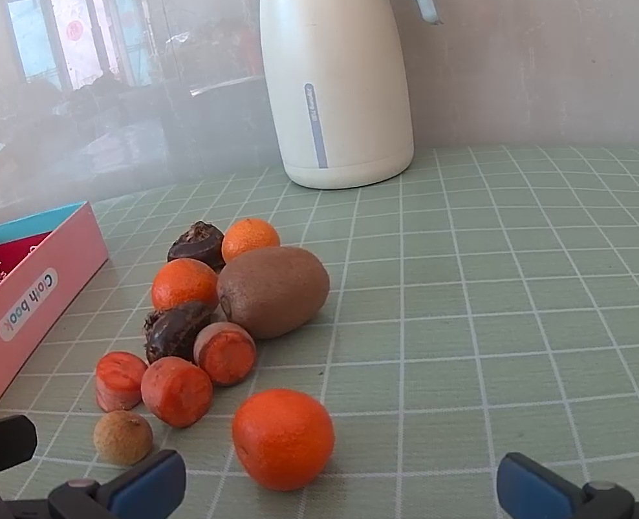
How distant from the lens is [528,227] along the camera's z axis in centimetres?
32.1

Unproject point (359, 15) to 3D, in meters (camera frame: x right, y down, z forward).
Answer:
(0.030, -0.206, 0.366)

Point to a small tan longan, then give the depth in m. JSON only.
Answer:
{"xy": [123, 436], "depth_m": 0.188}

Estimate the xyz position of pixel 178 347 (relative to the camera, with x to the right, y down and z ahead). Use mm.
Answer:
(-70, 42, 229)

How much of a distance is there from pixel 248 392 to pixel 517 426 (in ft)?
0.415

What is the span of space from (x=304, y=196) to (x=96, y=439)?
0.294 meters

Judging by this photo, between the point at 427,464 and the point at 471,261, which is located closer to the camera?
the point at 427,464

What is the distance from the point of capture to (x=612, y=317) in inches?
8.76

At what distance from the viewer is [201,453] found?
0.640ft

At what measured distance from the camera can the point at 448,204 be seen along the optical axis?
368 millimetres

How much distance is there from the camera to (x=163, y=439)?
206 millimetres

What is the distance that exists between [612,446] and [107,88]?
62.1 cm

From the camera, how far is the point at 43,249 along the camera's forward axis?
321 mm

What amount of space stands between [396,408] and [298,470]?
0.059 m

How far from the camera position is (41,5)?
1.620ft

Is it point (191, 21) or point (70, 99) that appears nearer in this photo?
point (191, 21)

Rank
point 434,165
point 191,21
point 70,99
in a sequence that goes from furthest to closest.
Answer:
point 70,99 > point 191,21 > point 434,165

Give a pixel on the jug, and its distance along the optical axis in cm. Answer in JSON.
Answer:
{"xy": [339, 58], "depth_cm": 37.8}

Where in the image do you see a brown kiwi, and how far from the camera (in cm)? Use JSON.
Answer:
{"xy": [272, 291], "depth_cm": 23.7}

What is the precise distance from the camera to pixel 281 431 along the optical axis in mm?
159
